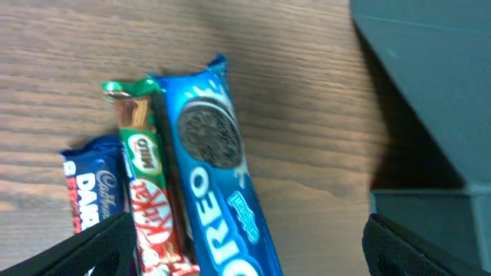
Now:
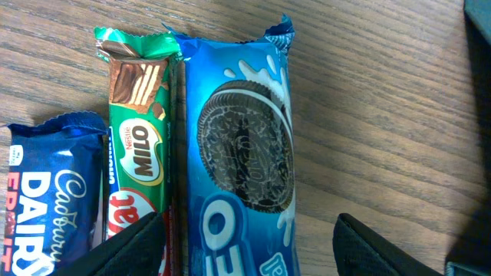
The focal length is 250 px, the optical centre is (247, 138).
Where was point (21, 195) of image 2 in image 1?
[79, 190]
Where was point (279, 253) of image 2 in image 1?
[237, 191]
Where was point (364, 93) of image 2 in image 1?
[290, 88]
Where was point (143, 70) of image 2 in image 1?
[137, 104]
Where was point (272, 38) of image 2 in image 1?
[212, 69]
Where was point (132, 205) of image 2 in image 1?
[145, 188]
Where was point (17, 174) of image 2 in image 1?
[72, 178]
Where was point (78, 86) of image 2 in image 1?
[96, 120]
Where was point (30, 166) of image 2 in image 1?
[81, 172]
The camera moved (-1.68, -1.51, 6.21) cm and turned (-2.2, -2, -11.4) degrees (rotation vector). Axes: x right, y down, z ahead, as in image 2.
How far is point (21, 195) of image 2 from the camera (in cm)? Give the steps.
In image 1: (79, 190)
Lens distortion: small
Without the rotation = (79, 190) rotated by (2.2, 2, 11.4) degrees = (86, 147)
Disparity in x = 86 - 21 = 65 px
Pixels from centre = 86 - 247 = -161 px
Depth = (focal length * move right - pixels from centre * move ahead) / disparity = (250 * (-1.68) - (-161) * 6.21) / 65 = (-420 - (-999.81)) / 65 = 579.81 / 65 = 8.9 cm
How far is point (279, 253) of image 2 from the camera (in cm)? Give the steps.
In image 1: (237, 191)
Lens distortion: small
Without the rotation = (237, 191) rotated by (2.2, 2, 11.4) degrees = (236, 179)
Disparity in y = 179 - 253 = -74 px
Pixels from centre = 179 - 138 = 41 px
Depth = (focal length * move down - pixels from centre * move ahead) / disparity = (250 * (-1.51) - 41 * 6.21) / (-74) = (-377.5 - 254.61) / (-74) = -632.11 / (-74) = 8.5 cm
